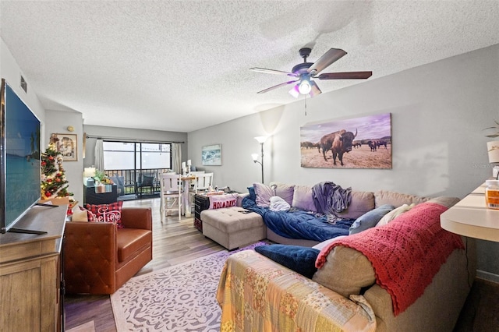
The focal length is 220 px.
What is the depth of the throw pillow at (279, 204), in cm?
378.3
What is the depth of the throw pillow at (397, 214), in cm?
196.2
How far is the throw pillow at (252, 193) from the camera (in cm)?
418.2
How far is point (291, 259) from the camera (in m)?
1.31
